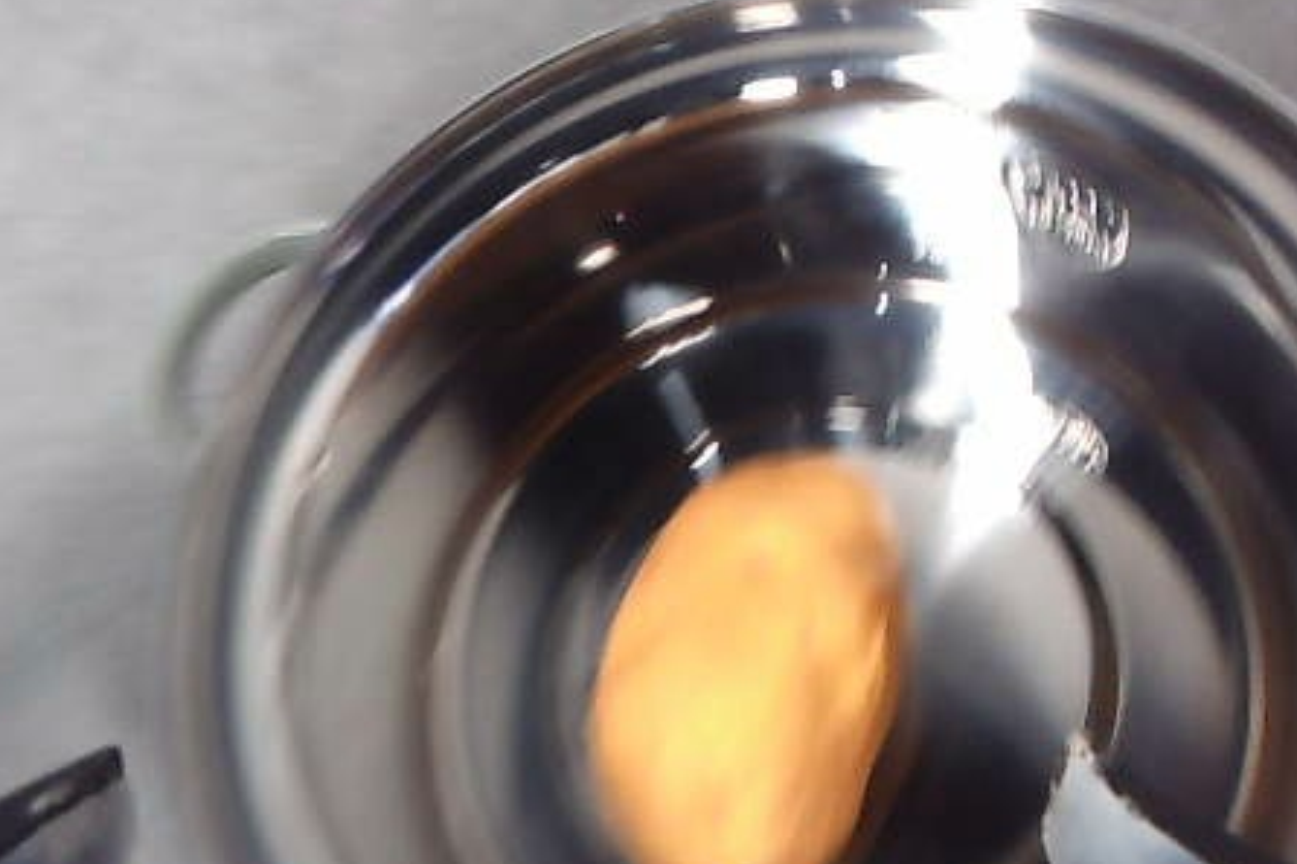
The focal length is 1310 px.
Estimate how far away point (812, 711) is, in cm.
25.1
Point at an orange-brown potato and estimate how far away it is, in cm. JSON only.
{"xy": [748, 682], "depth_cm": 25.3}
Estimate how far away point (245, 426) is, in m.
0.282
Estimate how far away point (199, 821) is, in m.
0.247
